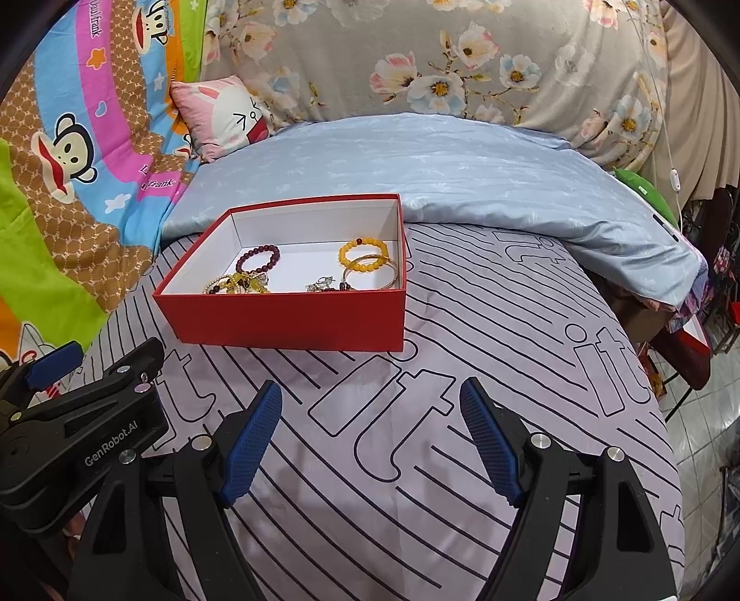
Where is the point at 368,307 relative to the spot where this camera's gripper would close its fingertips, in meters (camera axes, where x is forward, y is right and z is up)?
(0.074, -0.003, 0.039)

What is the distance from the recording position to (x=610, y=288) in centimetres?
39.1

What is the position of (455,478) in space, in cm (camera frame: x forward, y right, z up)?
(15.9, 5.5, -10.9)

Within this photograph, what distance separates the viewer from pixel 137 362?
0.362 feet

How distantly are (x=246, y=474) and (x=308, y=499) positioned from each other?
10.8 cm

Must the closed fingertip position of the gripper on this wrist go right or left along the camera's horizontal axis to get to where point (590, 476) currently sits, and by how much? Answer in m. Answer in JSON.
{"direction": "right", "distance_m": 0.064}

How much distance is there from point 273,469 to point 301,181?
1.502 feet

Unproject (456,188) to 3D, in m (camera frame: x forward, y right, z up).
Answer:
(0.418, 0.136, 0.197)

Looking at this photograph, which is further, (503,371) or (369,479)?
(503,371)

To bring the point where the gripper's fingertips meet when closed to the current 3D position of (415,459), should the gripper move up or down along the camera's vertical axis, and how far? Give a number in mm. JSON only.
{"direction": "down", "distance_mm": 63}

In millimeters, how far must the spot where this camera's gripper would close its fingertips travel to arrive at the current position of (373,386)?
88

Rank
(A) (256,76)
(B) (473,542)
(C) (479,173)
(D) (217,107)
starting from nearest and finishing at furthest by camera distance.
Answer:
(B) (473,542), (C) (479,173), (D) (217,107), (A) (256,76)

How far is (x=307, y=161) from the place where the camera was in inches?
22.53

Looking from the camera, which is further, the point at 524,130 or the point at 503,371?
the point at 524,130

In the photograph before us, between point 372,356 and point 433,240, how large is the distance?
197 mm

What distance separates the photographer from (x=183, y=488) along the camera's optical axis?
5.1 centimetres

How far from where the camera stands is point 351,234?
1.189ft

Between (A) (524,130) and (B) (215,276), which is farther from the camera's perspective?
(A) (524,130)

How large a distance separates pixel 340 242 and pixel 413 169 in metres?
0.25

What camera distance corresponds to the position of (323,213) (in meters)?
0.34

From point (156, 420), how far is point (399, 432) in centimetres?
15.3

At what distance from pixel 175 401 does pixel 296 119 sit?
115.3 centimetres

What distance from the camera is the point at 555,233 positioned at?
0.37 m

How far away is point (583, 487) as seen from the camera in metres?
0.06

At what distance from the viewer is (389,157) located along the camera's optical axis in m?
0.56

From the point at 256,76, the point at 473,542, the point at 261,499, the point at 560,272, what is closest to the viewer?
the point at 473,542

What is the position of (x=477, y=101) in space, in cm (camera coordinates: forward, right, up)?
(83.1, 40.6, 81.1)
